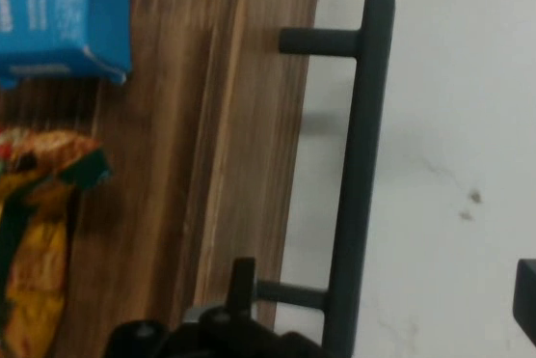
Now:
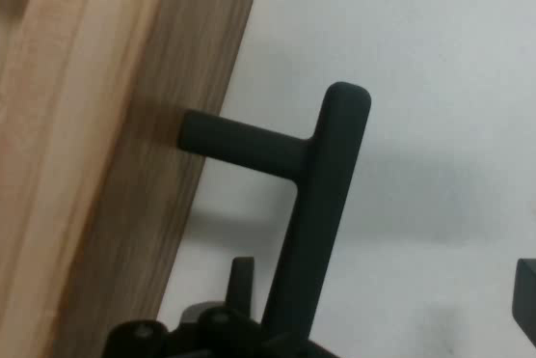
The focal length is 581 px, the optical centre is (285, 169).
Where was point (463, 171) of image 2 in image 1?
out of view
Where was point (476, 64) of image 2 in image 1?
out of view
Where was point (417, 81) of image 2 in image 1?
out of view
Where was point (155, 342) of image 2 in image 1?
on the gripper
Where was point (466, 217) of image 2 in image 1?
out of view
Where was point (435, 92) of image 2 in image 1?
out of view
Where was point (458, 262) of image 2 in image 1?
out of view
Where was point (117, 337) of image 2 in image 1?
on the gripper
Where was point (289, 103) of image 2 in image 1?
out of view
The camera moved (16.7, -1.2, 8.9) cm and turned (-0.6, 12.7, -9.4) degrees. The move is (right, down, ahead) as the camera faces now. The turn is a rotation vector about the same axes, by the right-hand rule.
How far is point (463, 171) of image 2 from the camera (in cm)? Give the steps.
Same point in image 1: out of view, so can't triangulate
Estimated depth: about 25.6 cm
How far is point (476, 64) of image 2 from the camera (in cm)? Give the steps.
Same point in image 1: out of view, so can't triangulate
Estimated depth: about 26.2 cm
